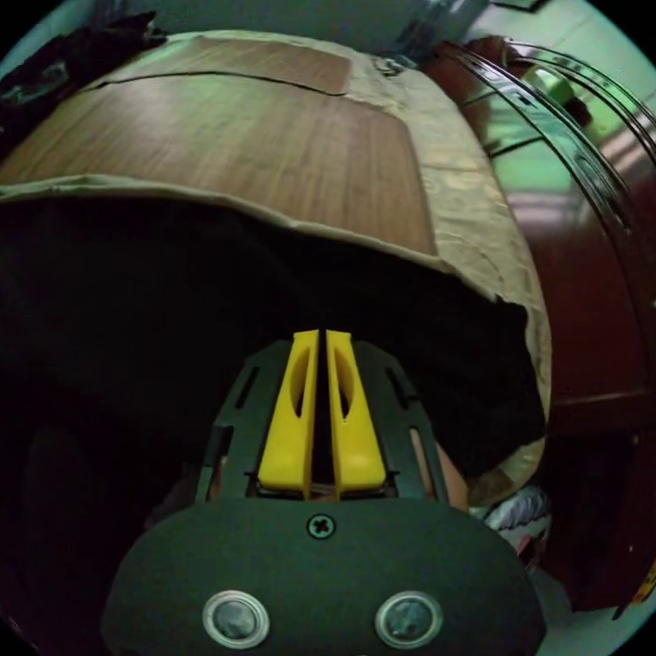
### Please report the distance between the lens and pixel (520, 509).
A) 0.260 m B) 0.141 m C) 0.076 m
A) 0.260 m

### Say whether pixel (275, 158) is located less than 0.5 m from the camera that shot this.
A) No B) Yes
B) Yes

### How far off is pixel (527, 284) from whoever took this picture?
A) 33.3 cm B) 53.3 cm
A) 33.3 cm

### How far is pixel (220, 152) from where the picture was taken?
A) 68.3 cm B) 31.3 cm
B) 31.3 cm

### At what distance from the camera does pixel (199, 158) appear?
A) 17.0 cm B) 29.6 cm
B) 29.6 cm

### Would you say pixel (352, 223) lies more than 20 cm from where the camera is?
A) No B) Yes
B) Yes

